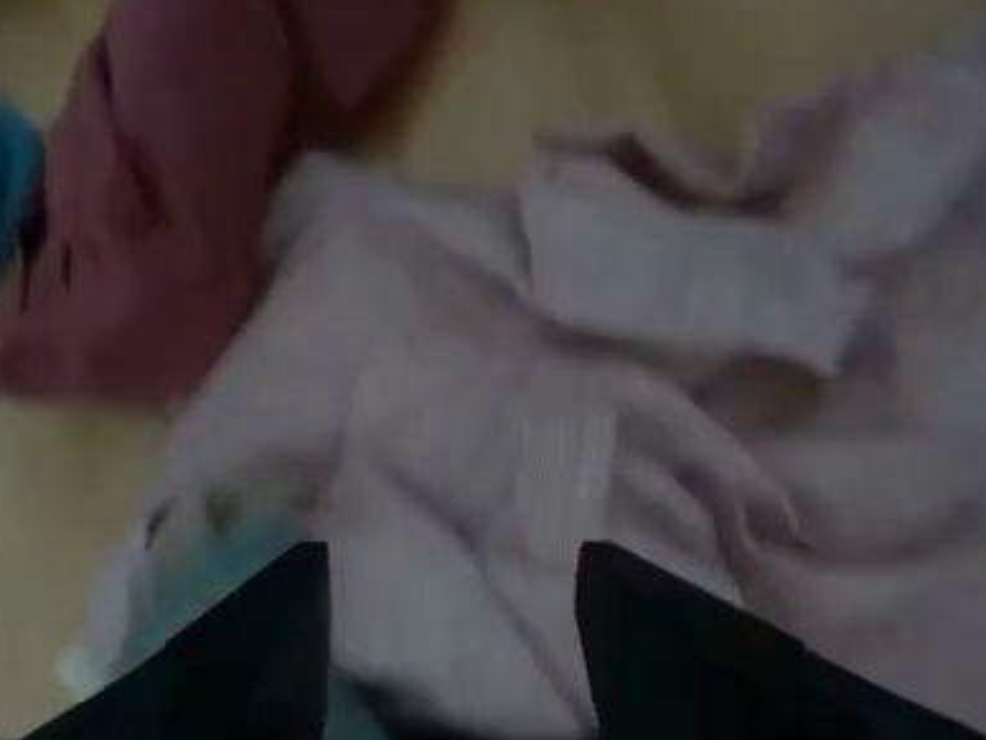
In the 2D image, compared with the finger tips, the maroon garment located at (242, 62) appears higher.
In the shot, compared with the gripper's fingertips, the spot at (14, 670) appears lower.
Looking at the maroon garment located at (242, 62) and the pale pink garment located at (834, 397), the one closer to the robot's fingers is the pale pink garment.
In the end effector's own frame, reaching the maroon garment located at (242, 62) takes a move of 4.8 cm left, 7.2 cm up and 15.9 cm forward.
